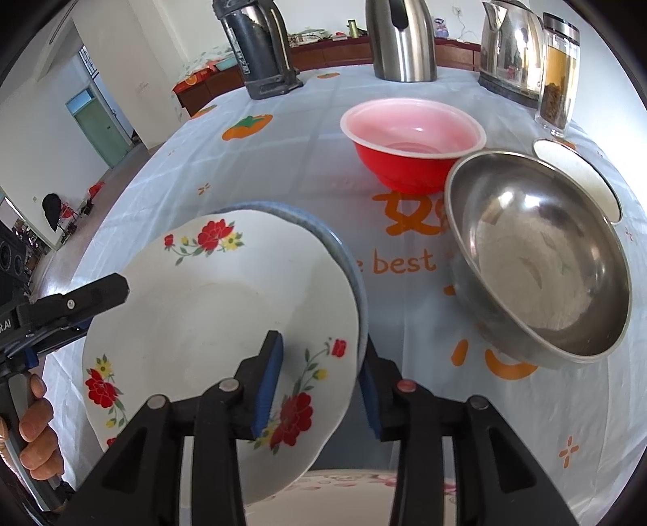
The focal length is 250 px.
What's the camera depth reading for point column 453, row 327?
(A) 354 millimeters (B) 122 millimeters (C) 208 millimeters (D) 72 millimeters

B

What distance separates point column 396, row 94 from point column 210, row 158?
(A) 303 millimeters (B) 660 millimeters

A

Report the depth value at point column 215, row 393.
(A) 71 millimeters (B) 37 millimeters

A

Tell me the distance from the viewpoint to point column 210, row 158.
(A) 305 millimeters (B) 202 millimeters (C) 459 millimeters (D) 134 millimeters

A

Need depth of point column 369, row 123 from the camera.
(A) 94 millimeters (B) 185 millimeters

B

How far back from the lens is point column 396, row 94?
(A) 1441 millimeters (B) 137 millimeters (C) 300 millimeters (D) 657 millimeters

C

